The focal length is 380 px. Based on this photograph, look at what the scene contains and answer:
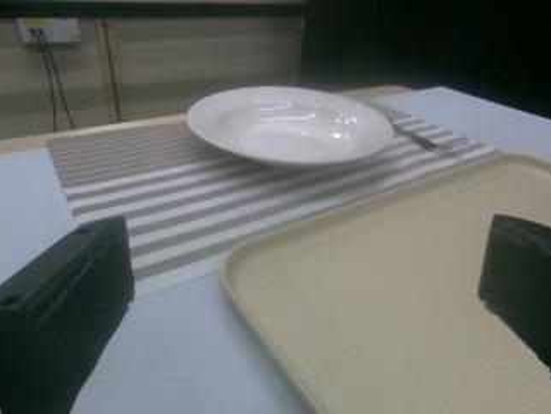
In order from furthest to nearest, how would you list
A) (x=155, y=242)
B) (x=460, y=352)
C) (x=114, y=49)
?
1. (x=114, y=49)
2. (x=155, y=242)
3. (x=460, y=352)

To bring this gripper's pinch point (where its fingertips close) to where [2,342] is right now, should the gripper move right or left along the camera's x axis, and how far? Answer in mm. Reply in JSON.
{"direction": "left", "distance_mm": 48}

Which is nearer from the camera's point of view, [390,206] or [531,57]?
[390,206]

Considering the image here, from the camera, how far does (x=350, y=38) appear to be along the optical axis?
4.817 feet

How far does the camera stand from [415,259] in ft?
0.868

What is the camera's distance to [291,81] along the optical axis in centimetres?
187.1

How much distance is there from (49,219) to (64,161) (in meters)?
0.100

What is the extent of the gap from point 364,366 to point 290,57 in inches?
70.72

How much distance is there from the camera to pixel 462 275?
10.02 inches

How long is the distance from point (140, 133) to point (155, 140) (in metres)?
0.029

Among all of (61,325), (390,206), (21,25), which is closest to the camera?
(61,325)

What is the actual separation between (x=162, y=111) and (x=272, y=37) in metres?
0.608

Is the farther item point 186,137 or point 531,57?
point 531,57

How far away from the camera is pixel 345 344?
20.0cm

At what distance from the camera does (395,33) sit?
1.360m

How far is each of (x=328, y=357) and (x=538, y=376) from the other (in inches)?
4.24

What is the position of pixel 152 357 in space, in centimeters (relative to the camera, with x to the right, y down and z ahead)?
(-6.2, 7.6, 18.7)

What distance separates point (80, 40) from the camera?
1.251 metres

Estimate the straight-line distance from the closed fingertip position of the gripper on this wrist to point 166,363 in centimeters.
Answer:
11.8

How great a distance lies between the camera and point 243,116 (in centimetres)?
43.6

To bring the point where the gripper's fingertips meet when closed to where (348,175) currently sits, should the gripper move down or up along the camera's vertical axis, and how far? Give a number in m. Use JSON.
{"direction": "up", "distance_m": 0.039}

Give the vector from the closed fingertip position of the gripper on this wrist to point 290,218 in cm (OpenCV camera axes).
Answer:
(0.4, 0.1, 18.5)

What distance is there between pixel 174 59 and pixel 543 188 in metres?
1.419

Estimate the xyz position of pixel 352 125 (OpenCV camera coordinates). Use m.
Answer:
(0.086, -0.092, 0.424)

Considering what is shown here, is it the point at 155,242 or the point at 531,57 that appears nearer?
the point at 155,242

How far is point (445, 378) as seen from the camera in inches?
7.38

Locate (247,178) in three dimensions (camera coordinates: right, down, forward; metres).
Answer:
(-0.027, -0.026, 0.347)
